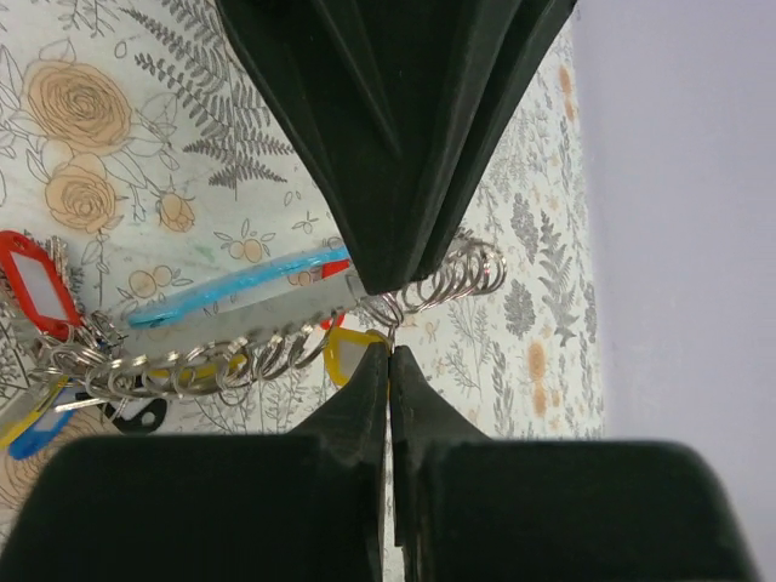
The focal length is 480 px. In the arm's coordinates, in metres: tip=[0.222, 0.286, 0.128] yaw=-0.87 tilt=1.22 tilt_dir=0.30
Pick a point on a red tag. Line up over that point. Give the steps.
Red tag: pixel (44, 300)
Spot straight below the gripper: (210, 364)
Offset right in the image ≈ -0.072 m
Offset up in the image ≈ 0.023 m
Image right, in the arm's axes = (cos(yaw), sin(yaw)) = (cos(-0.87), sin(-0.87)) = (0.645, -0.764)
Image up, in the arm's axes = (-sin(yaw), cos(yaw)) = (0.764, 0.645)
Move = offset right × image right + offset up × image up = -0.072 × (0.645, -0.764) + 0.023 × (0.764, 0.645) = (-0.029, 0.070) m
Target = tip + move = (0.222, 0.286) + (-0.029, 0.070) = (0.193, 0.356) m
Distance to move = √((-0.029)² + 0.070²) = 0.076 m
Already lined up (within 0.02 m)? 0.076 ≥ 0.02, so no
